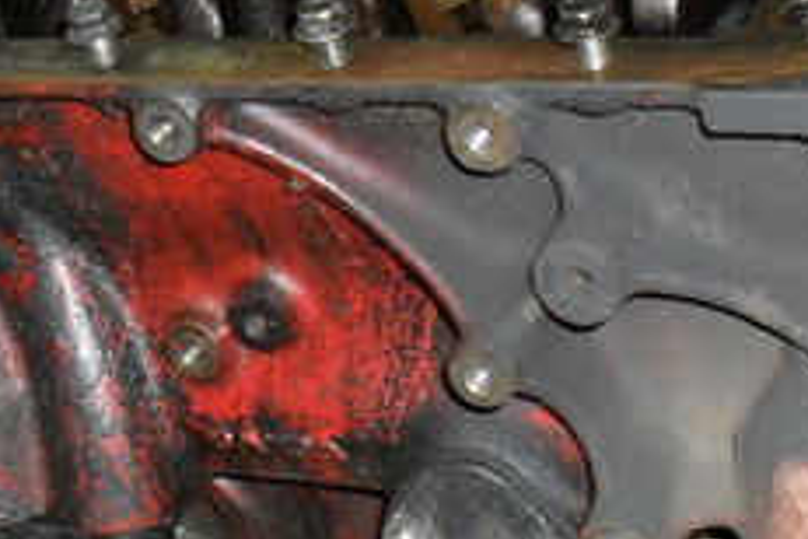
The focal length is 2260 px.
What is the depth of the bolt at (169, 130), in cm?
65.2
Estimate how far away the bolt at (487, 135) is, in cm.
60.4
